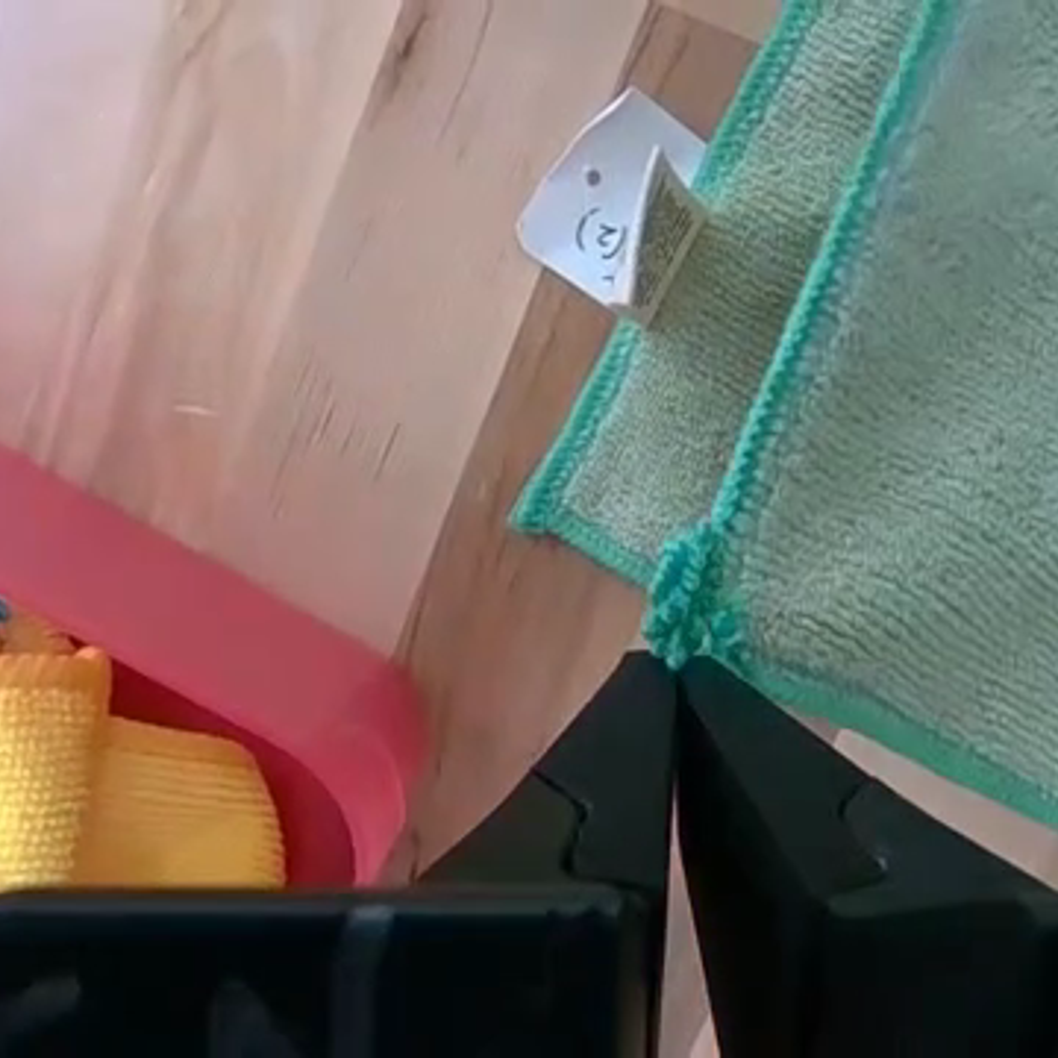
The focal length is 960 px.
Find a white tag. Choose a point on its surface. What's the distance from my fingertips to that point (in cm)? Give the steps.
Where the fingertips would meet: pixel (688, 704), depth ≈ 11.0 cm
White tag: pixel (618, 213), depth ≈ 18.2 cm
Ahead = object depth − fingertip depth = 18.2 − 11.0 = 7.2 cm
Right of the fingertips ≈ -0.7 cm
Down from the fingertips ≈ -8.1 cm
Total distance = √(ahead² + right² + down²) = √(7.2² + (-0.7)² + (-8.1)²) = 10.9 cm
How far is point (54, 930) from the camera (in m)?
0.03
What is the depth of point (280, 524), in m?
0.20
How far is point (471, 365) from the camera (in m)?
0.19
